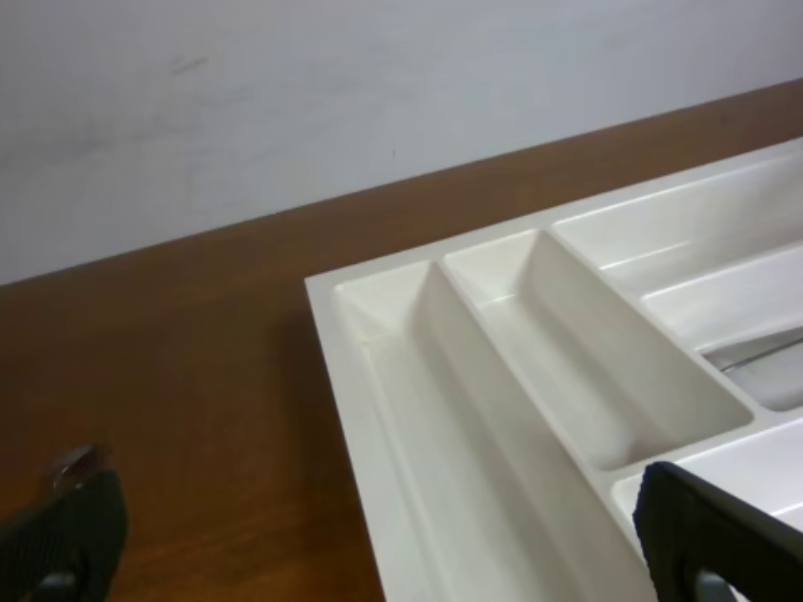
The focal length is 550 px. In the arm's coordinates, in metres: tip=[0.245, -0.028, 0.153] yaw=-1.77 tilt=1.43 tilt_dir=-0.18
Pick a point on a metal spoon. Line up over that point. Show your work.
Metal spoon: pixel (738, 353)
Spot straight below the gripper: below the image
Error right in the image: about 0.185 m
Error up in the image: about 0.185 m
Image right, in the arm's axes = (cos(yaw), sin(yaw)) = (cos(-1.77), sin(-1.77)) = (-0.198, -0.980)
Image up, in the arm's axes = (-sin(yaw), cos(yaw)) = (0.980, -0.198)
Move = error right * image right + error up * image up = 0.185 * (-0.198, -0.980) + 0.185 * (0.980, -0.198) = (0.145, -0.218) m
New position = tip + move = (0.245, -0.028) + (0.145, -0.218) = (0.390, -0.246) m
Length of the move = sqrt(0.145^2 + (-0.218)^2) = 0.262 m
Lined up to begin with (within 0.02 m)? 0.262 >= 0.02, so no
